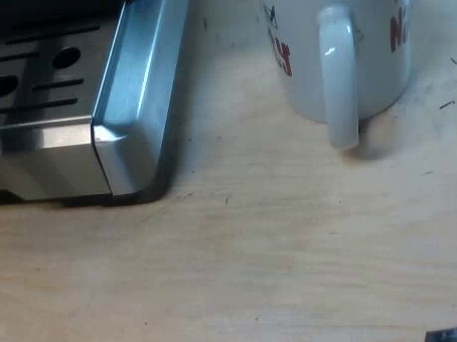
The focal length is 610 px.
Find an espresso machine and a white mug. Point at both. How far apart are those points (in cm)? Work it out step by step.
Espresso machine: pixel (47, 92), depth ≈ 36.2 cm
White mug: pixel (340, 47), depth ≈ 29.7 cm
Difference across the image ≈ 16.2 cm
Depth difference = 36.2 - 29.7 = 6.5 cm
Straight-line distance = √(difference across the image² + depth difference²) = √(16.2² + 6.5²) = 17.5 cm
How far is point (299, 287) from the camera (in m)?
0.321
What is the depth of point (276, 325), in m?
0.312
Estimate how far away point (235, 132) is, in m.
0.392
